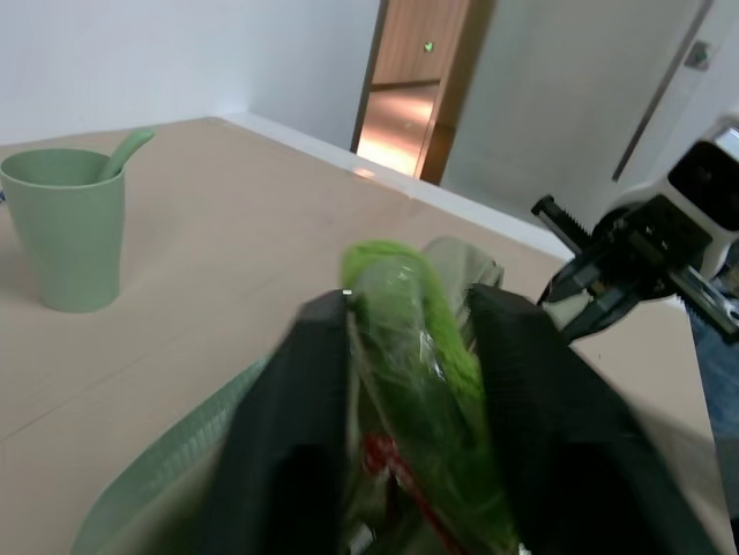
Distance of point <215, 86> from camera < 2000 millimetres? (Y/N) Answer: Y
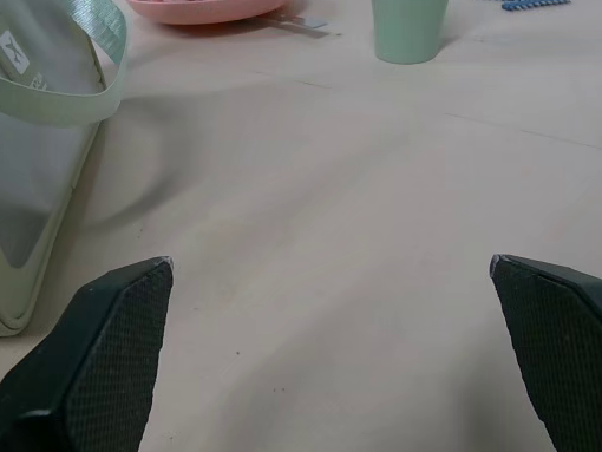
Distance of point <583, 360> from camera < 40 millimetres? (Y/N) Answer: N
